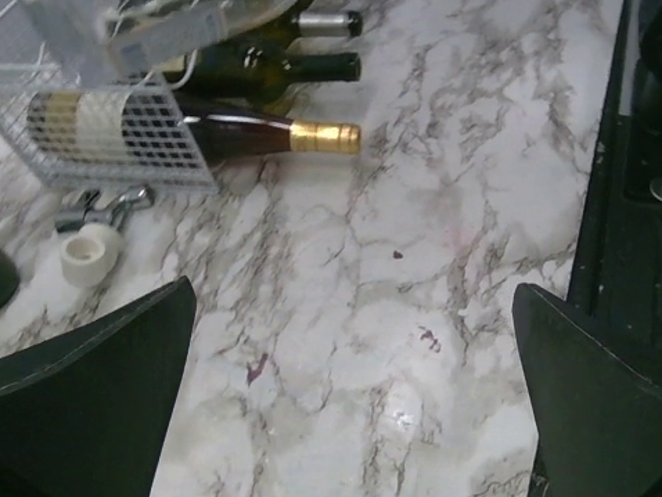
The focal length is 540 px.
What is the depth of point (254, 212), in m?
0.513
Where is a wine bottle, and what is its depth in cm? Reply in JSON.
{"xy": [143, 134], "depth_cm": 49.4}
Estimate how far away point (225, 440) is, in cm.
38.2
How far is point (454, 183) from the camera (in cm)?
50.6
